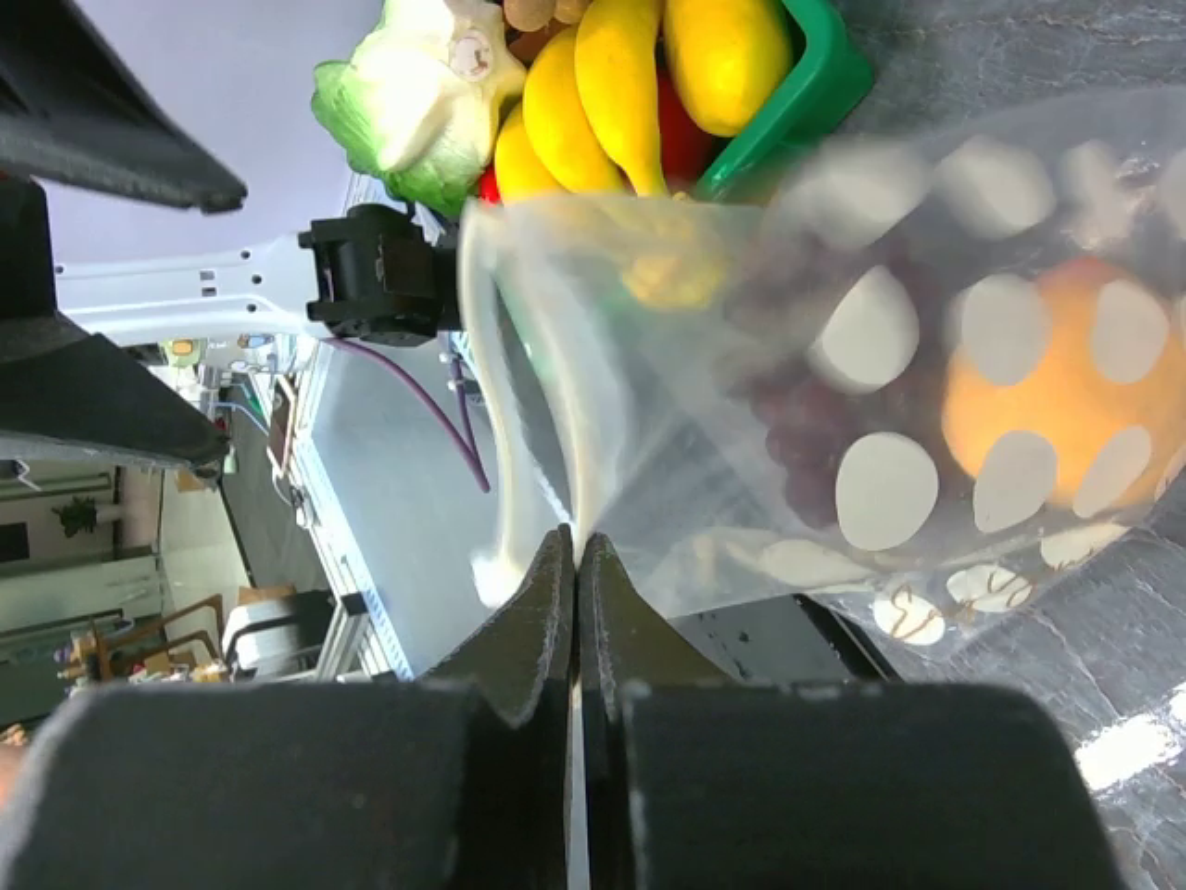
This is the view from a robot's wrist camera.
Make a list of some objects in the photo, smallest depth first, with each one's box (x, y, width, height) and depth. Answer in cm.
green plastic basket: [697, 0, 176, 200], 29.2 cm
yellow mango: [663, 0, 130, 137], 30.1 cm
yellow banana: [574, 0, 93, 197], 31.5 cm
yellow banana: [523, 28, 100, 163], 33.7 cm
yellow banana: [495, 104, 68, 98], 36.1 cm

